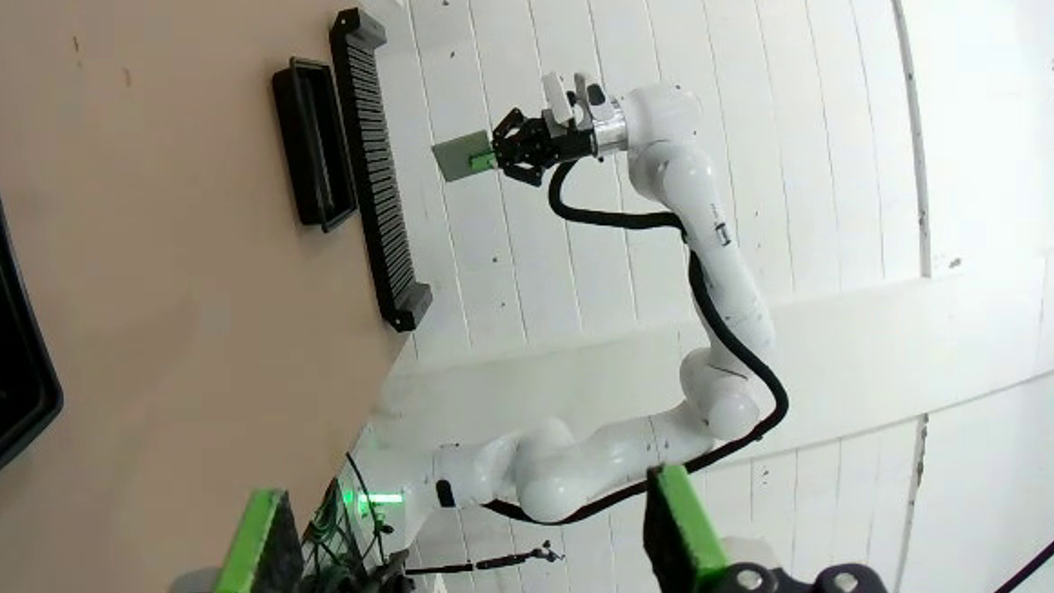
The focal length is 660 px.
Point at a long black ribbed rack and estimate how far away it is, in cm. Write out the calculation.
Position in the image: (357, 35)
Edges: (352, 9), (409, 329)
Size in pixels = √((409 − 352)² + (329 − 9)²) = 325 px
Real size ≈ 48.1 cm
Distance from the camera = focal length × real size / size in pixels = 660 × 48.1 / 325 = 97.7 cm
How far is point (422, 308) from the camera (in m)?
1.048
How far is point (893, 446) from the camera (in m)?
2.193
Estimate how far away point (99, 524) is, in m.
0.293
